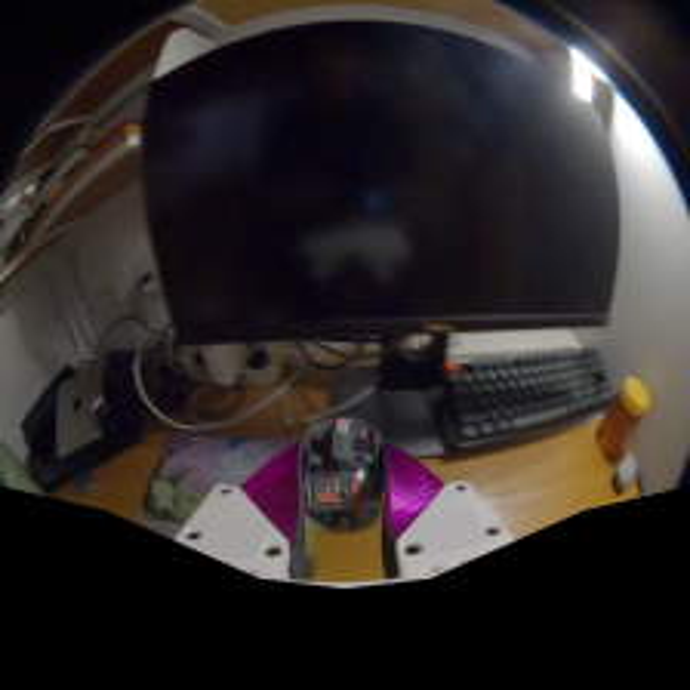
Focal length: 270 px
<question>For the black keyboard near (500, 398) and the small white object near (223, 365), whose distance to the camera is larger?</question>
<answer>small white object</answer>
